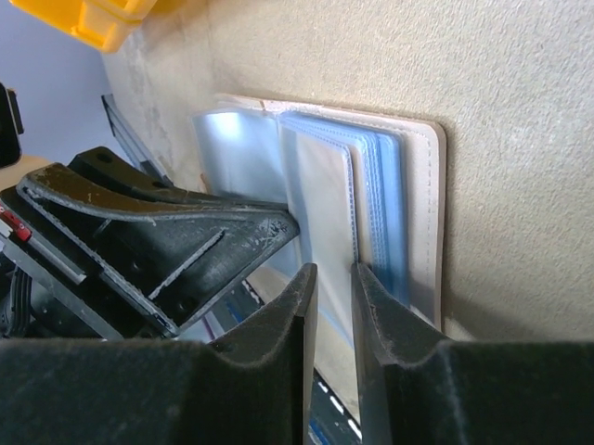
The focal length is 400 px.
What's the lateral misalignment of the yellow three-compartment plastic bin at (89, 22) relative to the jaws? Roughly is fine.
=> Close to 17 cm left.
Give the along-axis distance from the fingertip plane to the yellow three-compartment plastic bin at (89, 22). Roughly is fine.
=> 20 cm forward.
